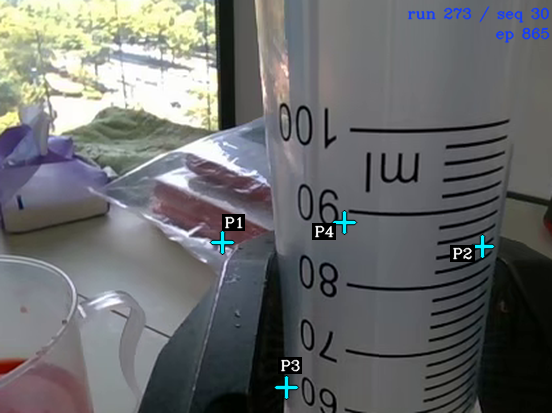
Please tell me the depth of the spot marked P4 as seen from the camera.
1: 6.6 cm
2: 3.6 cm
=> 1
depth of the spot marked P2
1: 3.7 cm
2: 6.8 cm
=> 2
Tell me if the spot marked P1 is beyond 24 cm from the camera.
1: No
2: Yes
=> 2
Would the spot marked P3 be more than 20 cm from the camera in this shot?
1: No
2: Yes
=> 1
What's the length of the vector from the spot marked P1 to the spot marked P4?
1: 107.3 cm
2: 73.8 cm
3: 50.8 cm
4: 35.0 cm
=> 4
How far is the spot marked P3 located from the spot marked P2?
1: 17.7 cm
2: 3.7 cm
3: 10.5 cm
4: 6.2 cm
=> 2
